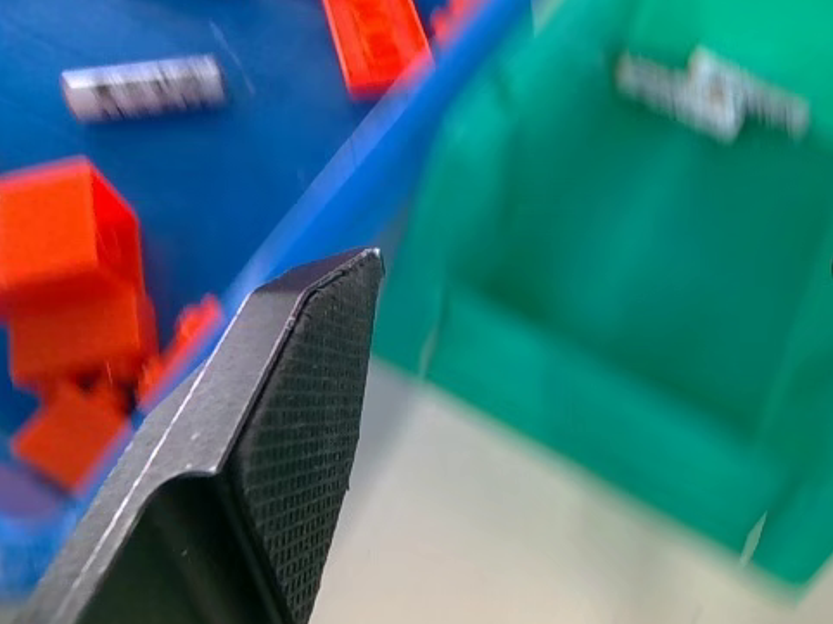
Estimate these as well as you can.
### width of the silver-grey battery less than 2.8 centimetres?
Yes

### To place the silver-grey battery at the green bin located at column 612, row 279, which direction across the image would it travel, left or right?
right

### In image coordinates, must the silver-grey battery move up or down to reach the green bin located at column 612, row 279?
down

